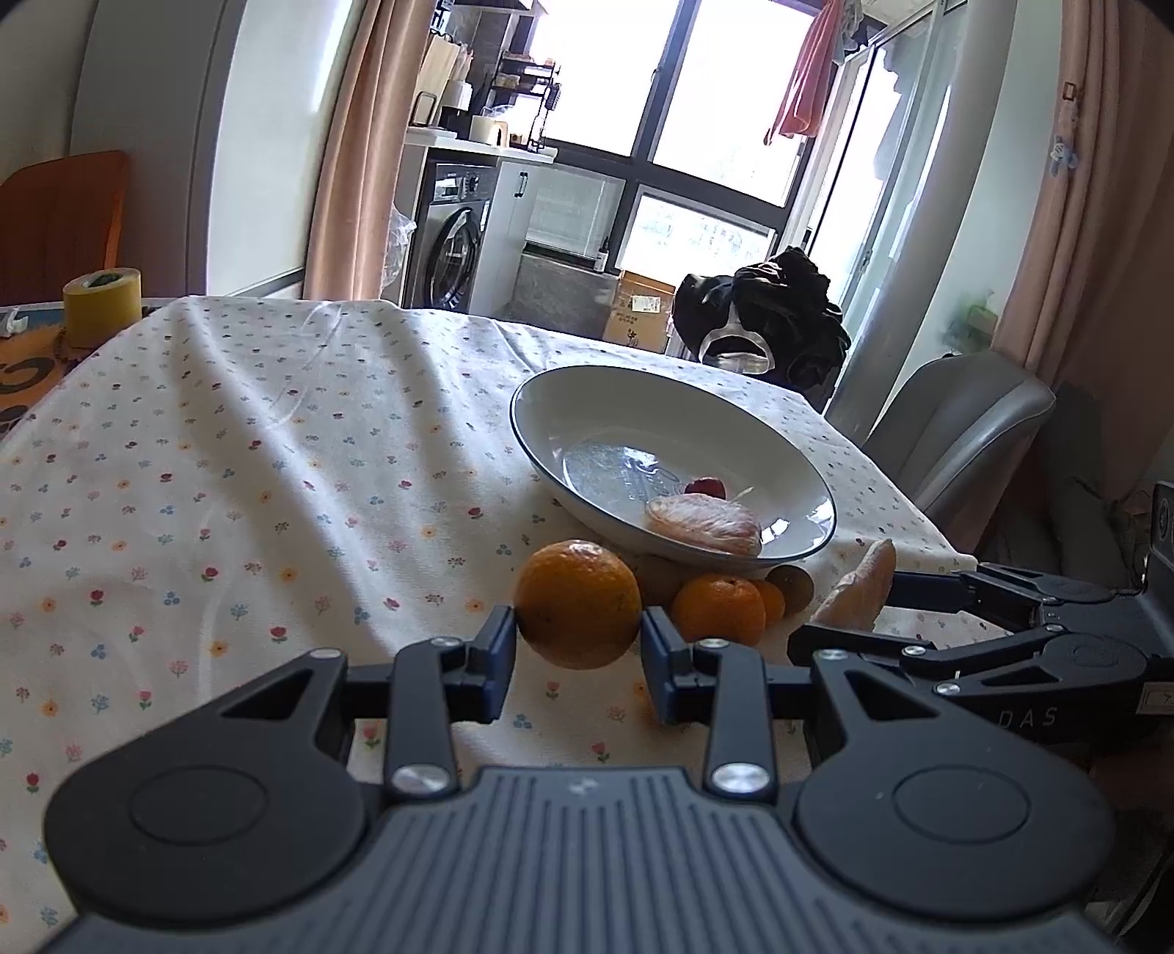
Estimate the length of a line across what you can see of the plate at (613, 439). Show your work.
Physical span ≈ 19.4 cm
Edges: (510, 413), (833, 530)
Span in pixels = √((833 - 510)² + (530 - 413)²) = 344 px
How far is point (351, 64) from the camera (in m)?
0.807
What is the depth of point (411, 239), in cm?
148.3
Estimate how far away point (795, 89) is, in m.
1.587
